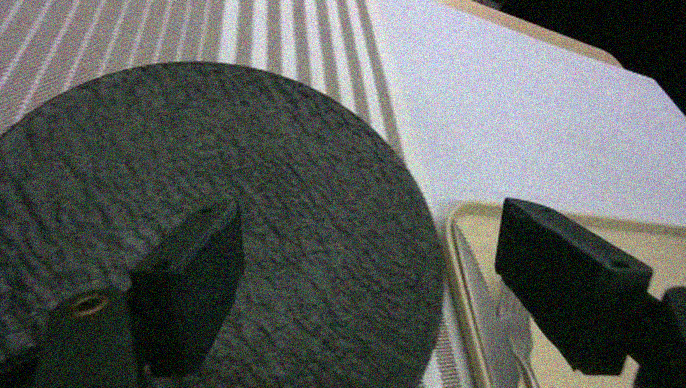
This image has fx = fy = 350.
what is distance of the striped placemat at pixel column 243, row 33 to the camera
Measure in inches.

10.7 inches

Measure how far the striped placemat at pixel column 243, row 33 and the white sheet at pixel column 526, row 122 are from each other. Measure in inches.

11.3 inches

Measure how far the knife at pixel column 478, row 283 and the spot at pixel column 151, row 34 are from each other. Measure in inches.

10.7 inches

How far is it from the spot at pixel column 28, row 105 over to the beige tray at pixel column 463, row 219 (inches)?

10.4 inches

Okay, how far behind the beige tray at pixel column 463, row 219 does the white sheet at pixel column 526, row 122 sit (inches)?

4.4 inches

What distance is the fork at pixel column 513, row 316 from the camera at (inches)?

8.6 inches

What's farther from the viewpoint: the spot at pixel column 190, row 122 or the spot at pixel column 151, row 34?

the spot at pixel column 151, row 34

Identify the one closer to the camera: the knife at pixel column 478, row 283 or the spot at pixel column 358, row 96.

the knife at pixel column 478, row 283

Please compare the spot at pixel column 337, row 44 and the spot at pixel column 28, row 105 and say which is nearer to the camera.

the spot at pixel column 28, row 105

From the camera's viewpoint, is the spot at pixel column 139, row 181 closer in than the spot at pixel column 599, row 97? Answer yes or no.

yes

